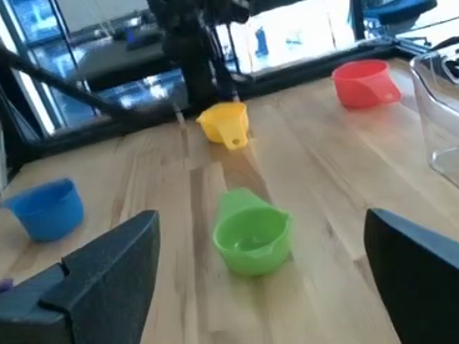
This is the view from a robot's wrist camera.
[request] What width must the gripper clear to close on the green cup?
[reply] 7.0 centimetres
